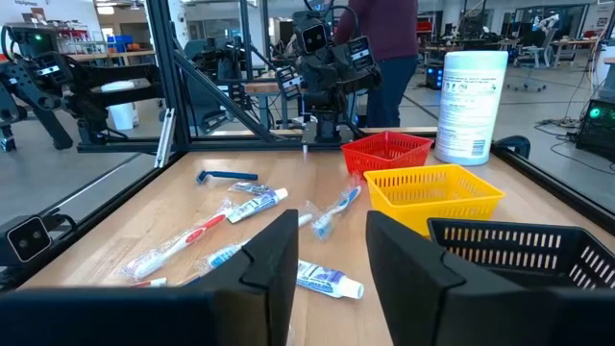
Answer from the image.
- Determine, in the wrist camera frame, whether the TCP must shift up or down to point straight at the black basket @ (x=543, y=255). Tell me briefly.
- Down from the camera's view.
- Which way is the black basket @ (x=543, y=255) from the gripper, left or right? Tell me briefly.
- Should be right.
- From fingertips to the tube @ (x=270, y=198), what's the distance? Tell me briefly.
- 38.9 cm, roughly.
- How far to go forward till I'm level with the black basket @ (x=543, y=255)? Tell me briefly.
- 18.4 cm more.
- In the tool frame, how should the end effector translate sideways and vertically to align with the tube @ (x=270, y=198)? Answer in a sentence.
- The gripper should go 6.7 cm left and 15.6 cm down.
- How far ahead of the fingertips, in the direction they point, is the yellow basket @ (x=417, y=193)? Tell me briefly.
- About 33.3 cm, forward only.
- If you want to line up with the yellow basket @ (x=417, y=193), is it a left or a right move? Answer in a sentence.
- It's right for the yellow basket @ (x=417, y=193).
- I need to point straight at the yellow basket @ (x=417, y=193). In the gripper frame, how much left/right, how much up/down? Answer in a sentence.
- Move 15.7 cm right and 14.0 cm down.
